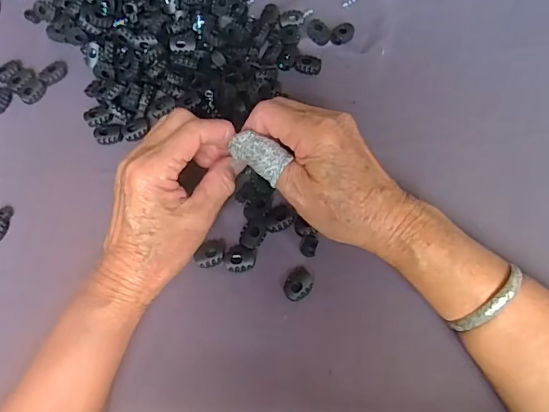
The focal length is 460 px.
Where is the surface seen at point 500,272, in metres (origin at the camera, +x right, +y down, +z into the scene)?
(0.134, 0.039, 0.274)

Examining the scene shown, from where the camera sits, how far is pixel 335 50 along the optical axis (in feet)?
1.341

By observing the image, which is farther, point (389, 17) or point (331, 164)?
point (389, 17)

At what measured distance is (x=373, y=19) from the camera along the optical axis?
419 mm

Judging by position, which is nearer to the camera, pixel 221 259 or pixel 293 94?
pixel 221 259

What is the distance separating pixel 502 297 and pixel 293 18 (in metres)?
0.292

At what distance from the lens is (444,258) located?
27.7 centimetres

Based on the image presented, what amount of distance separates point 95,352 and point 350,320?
0.165m

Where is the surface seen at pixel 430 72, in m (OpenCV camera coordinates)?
(0.134, -0.115, 0.398)

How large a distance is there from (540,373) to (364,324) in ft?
0.349

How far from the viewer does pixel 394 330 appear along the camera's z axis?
0.318m

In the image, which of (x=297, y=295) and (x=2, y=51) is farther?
(x=2, y=51)

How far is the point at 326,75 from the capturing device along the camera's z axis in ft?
1.317

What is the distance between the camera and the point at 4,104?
1.317 feet

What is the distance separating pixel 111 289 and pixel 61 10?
0.939ft

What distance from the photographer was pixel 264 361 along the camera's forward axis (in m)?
0.317

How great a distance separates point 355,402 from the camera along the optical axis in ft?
1.003

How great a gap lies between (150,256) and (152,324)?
63 millimetres

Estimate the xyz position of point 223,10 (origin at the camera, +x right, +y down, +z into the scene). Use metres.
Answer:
(-0.046, -0.176, 0.416)

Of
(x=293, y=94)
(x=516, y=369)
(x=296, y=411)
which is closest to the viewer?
(x=516, y=369)

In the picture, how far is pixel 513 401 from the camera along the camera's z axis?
268 millimetres

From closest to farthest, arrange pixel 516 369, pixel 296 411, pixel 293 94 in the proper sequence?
pixel 516 369
pixel 296 411
pixel 293 94

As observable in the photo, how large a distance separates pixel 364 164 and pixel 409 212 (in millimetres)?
40
